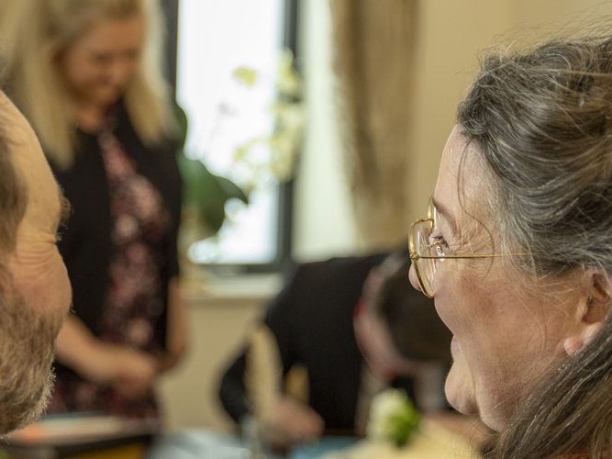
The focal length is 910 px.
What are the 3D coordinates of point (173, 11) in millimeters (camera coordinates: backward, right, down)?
(-4558, -665, -1096)

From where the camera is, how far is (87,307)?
2635 mm

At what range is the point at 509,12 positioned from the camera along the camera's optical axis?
203 inches

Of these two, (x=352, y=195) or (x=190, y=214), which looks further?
(x=352, y=195)

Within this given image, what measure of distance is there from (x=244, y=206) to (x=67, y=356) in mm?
2097

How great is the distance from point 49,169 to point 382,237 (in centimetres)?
384

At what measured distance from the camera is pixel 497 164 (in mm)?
1029

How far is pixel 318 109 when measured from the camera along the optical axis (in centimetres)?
494

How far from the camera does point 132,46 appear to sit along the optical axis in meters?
2.55

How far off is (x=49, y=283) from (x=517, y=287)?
52cm

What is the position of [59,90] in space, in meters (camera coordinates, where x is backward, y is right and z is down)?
(-2.45, -0.67, -0.38)

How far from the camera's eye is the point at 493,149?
3.40 ft

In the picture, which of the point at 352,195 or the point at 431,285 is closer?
the point at 431,285

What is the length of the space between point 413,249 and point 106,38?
1.49m

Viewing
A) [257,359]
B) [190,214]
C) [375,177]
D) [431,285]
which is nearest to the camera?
[431,285]

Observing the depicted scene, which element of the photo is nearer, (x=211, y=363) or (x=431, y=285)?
(x=431, y=285)

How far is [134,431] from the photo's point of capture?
87.3 inches

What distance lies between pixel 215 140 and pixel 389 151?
896 mm

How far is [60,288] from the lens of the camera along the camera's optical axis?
1042 millimetres

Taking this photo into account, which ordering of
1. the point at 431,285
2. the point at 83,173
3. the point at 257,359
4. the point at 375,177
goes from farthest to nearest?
the point at 375,177, the point at 83,173, the point at 257,359, the point at 431,285

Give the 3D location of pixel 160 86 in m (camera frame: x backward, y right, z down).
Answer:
(-3.21, -0.52, -0.51)

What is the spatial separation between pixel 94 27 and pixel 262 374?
104cm

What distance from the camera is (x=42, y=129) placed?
242 cm
